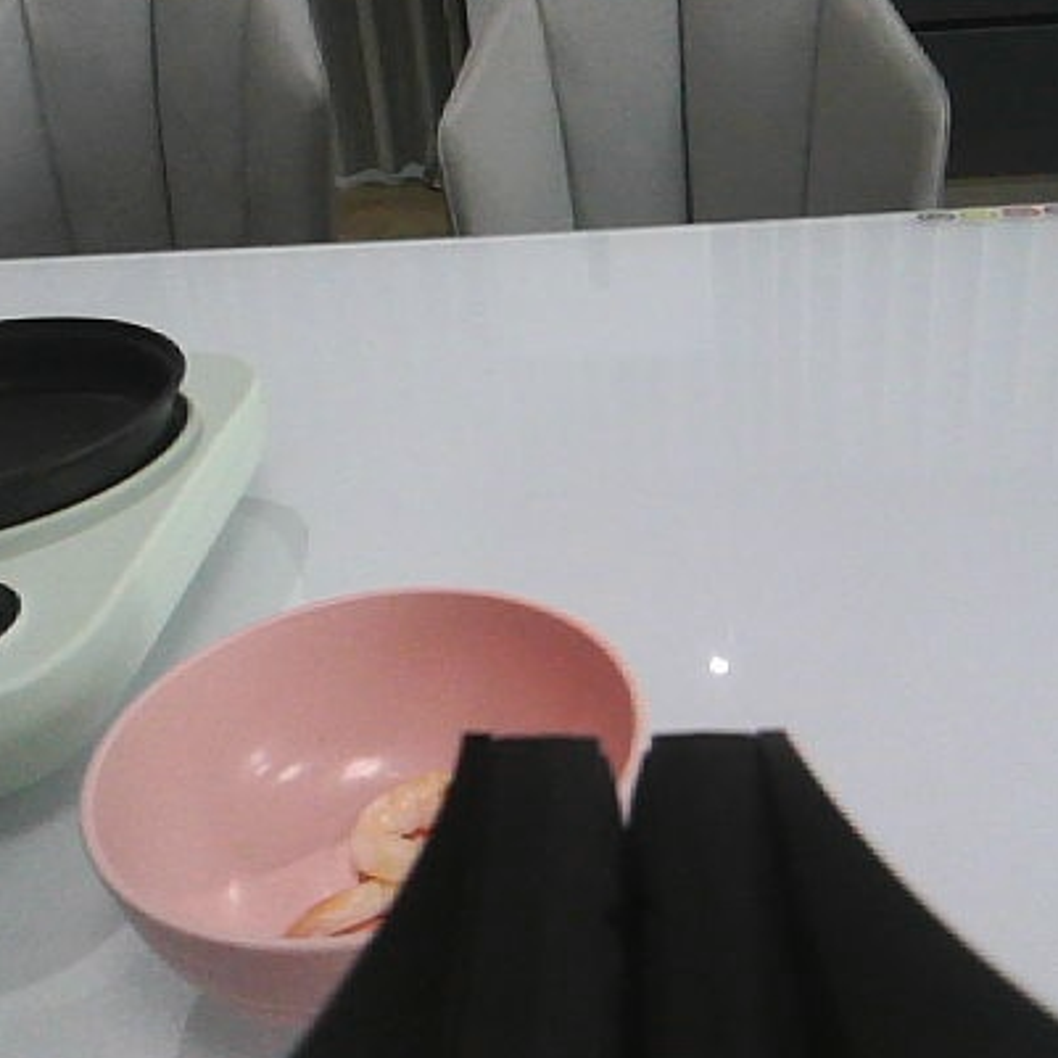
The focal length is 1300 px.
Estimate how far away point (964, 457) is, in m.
0.57
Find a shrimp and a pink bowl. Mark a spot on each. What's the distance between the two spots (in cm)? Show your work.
Shrimp: pixel (389, 832), depth ≈ 35.3 cm
Pink bowl: pixel (230, 779), depth ≈ 35.3 cm
Gap across the image ≈ 4.5 cm
Depth gap = 35.3 - 35.3 = 0.0 cm
Total distance = sqrt(gap across the image^2 + depth gap^2) = sqrt(4.5^2 + 0.0^2) = 4.5 cm
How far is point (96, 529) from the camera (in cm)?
42.7
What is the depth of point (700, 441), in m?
0.60
